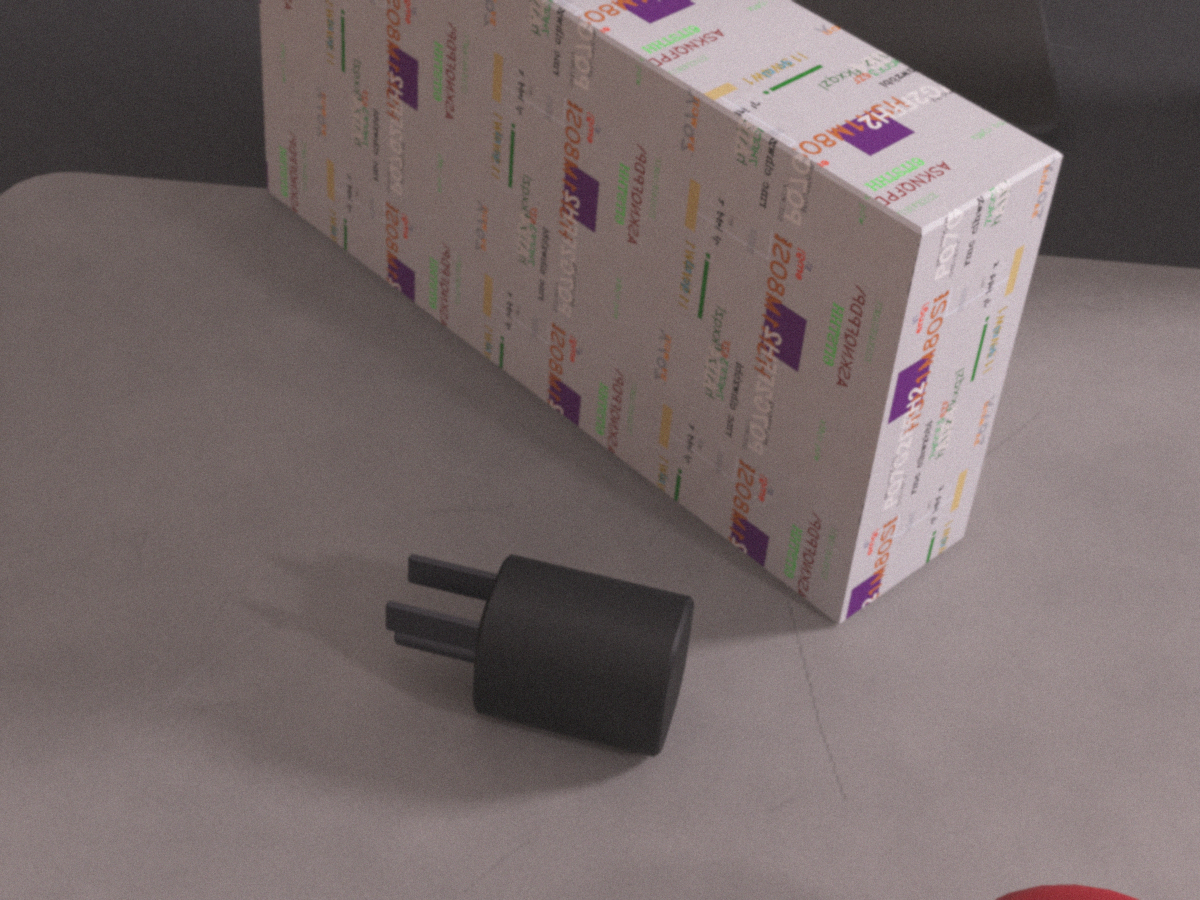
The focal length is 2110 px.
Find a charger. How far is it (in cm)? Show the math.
Position in the image: (559, 647)
Edge pixels: (515, 722), (552, 564)
Apparent span = sqrt((552 - 515)^2 + (722 - 564)^2) = 162 px
Physical span: about 3.0 cm
Depth = focal length * physical span / apparent span = 2110 * 3.0 / 162 = 39.1 cm
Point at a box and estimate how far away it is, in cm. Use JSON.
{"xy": [688, 245], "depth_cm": 40.0}
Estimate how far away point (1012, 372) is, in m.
0.480
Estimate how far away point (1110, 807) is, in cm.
38.7
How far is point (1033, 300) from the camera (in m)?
0.501
